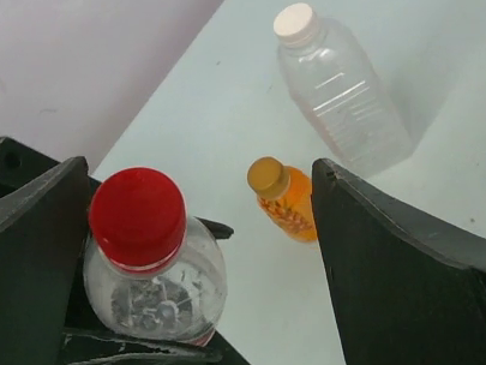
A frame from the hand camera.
I want a half-size crop that excludes the red cap at (137, 215). Which half do I discard, right or left? Return JSON. -> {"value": "left"}
Pushed sideways the short way to the frame's border, which border does the red cap at (137, 215) hit, right or left? Return JSON. -> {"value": "left"}
